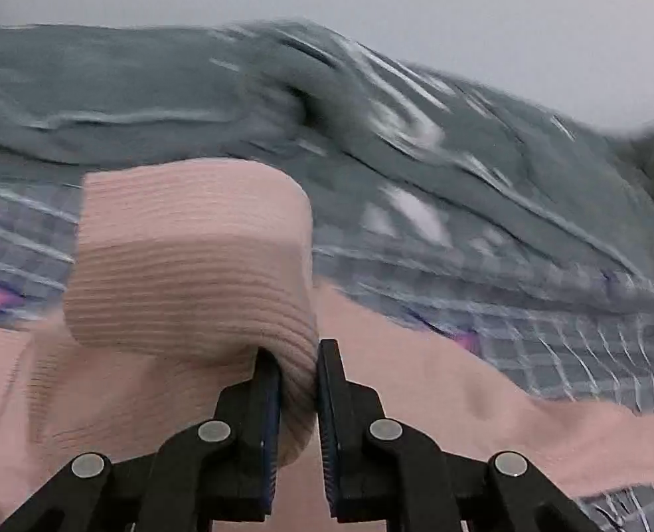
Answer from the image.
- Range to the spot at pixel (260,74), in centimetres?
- 36.7cm
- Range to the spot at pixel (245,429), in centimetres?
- 7.6cm
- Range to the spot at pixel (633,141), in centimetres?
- 65.6cm
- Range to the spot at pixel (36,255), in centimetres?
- 30.5cm
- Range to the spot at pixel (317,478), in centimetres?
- 23.5cm
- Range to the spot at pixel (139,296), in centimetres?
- 10.0cm
